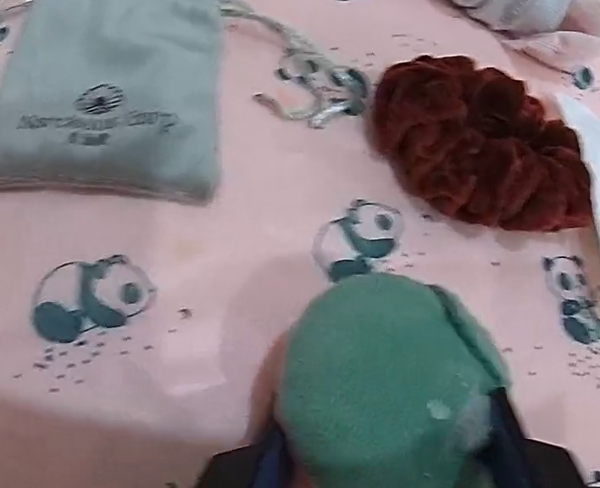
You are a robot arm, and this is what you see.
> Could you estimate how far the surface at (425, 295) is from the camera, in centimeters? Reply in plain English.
Along the camera's viewing axis, the surface at (425, 295) is 11.7 centimeters out.
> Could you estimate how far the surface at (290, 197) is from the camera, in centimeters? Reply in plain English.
Along the camera's viewing axis, the surface at (290, 197) is 15.6 centimeters out.
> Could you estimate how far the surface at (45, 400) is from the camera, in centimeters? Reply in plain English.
Along the camera's viewing axis, the surface at (45, 400) is 11.3 centimeters out.
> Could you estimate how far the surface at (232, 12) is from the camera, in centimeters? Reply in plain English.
Along the camera's viewing axis, the surface at (232, 12) is 17.8 centimeters out.
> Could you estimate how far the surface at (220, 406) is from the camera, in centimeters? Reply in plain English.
Along the camera's viewing axis, the surface at (220, 406) is 12.5 centimeters out.
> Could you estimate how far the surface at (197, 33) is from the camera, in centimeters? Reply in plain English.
Along the camera's viewing axis, the surface at (197, 33) is 16.2 centimeters out.
